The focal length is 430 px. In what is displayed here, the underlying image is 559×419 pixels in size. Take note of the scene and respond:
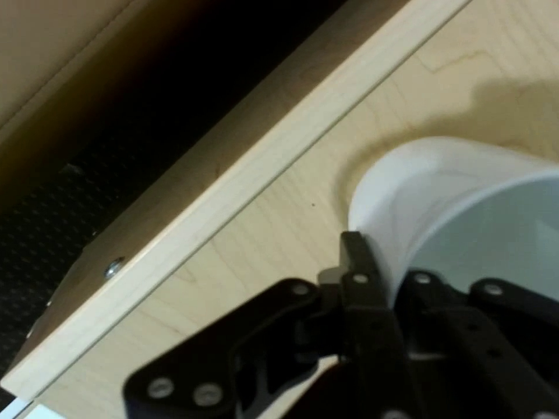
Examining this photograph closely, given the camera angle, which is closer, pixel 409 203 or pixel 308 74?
pixel 409 203

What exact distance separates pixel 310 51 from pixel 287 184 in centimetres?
12.9

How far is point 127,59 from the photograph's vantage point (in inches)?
12.03

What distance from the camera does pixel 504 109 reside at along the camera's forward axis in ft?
0.680

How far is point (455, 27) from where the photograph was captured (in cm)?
19.2

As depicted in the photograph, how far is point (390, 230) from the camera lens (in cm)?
14.8

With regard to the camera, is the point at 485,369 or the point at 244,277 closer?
the point at 485,369

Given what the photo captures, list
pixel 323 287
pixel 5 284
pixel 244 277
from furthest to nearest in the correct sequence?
pixel 5 284 > pixel 244 277 > pixel 323 287

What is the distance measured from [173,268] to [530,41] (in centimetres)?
20.3

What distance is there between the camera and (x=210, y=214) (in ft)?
0.682

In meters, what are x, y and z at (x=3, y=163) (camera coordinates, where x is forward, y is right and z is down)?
(0.276, -0.174, -0.029)

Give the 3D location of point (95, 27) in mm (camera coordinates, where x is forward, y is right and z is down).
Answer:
(218, -92, -92)

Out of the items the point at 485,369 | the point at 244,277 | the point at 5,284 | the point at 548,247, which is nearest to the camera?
the point at 485,369

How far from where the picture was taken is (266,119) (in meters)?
0.227

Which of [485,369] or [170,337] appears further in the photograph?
[170,337]

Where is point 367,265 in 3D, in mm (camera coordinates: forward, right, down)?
(137, 28, 18)

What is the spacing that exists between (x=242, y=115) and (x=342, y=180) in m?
0.119

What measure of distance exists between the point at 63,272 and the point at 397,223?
1010mm

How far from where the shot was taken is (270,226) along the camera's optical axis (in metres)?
0.215

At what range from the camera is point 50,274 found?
98.9cm

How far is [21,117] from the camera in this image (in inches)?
9.04

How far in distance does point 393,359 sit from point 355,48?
154 millimetres

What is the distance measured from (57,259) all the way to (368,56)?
38.25 inches
